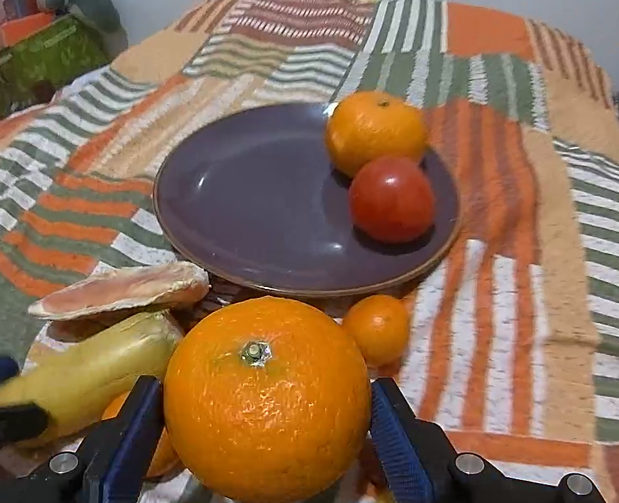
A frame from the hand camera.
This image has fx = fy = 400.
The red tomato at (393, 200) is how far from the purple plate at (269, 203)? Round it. About 8 cm.
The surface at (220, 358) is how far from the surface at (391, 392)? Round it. About 5 cm.
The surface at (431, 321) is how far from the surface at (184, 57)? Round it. About 44 cm.
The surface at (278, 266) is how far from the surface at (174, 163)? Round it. About 11 cm.
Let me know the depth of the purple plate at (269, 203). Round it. The depth is 25 cm.
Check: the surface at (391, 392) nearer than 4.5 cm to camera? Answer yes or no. no
